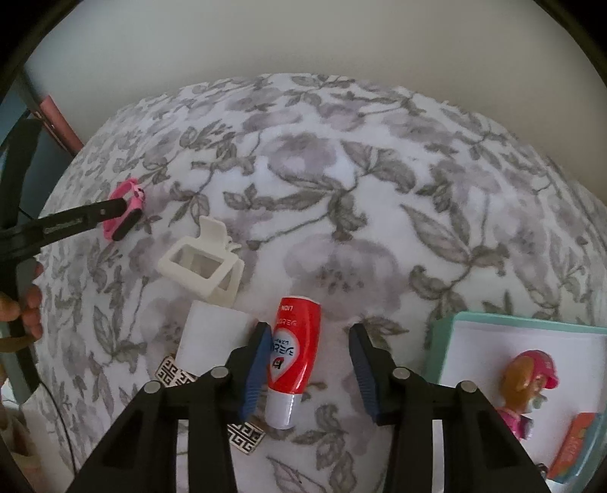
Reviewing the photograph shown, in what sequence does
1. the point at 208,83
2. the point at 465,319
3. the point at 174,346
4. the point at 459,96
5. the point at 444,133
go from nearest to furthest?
the point at 465,319
the point at 174,346
the point at 444,133
the point at 459,96
the point at 208,83

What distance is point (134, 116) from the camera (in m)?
0.32

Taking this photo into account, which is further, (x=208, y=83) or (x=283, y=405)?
(x=208, y=83)

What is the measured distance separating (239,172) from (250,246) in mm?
72

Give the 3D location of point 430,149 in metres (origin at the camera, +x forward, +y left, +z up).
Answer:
(0.177, -0.115, 0.111)

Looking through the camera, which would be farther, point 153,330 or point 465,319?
point 153,330

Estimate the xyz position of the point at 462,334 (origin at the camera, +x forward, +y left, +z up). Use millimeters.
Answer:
(117, -96, -42)

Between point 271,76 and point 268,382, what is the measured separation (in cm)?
39.3

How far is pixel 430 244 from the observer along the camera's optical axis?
0.14m

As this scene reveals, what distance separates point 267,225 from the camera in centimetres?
16.4

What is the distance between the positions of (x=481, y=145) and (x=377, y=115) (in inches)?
4.80

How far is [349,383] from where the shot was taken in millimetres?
121

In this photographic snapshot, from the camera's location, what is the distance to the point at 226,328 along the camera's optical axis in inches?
4.52

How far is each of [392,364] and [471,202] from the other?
14.4 centimetres

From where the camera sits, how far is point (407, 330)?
128 mm

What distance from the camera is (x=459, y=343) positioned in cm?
11.6

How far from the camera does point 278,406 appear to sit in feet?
0.35
